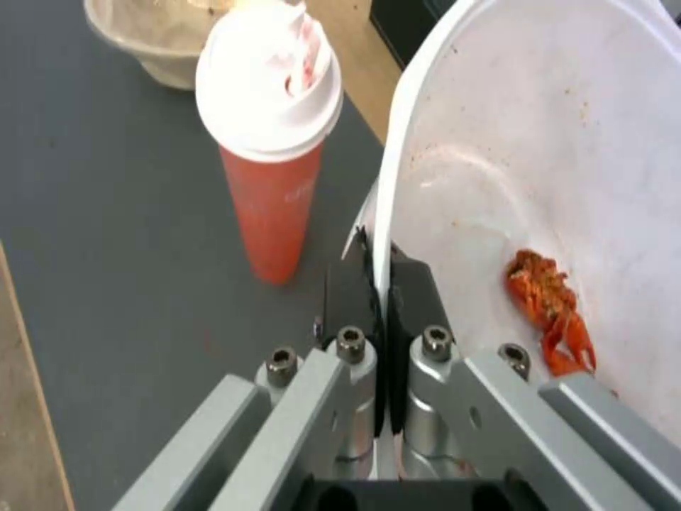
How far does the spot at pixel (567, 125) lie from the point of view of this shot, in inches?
~7.8 in
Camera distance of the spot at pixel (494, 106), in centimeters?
~19.2 cm
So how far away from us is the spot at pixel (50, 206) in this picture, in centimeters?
~35.8 cm
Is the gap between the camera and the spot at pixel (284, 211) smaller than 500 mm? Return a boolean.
true
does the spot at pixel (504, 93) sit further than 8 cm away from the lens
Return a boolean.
true
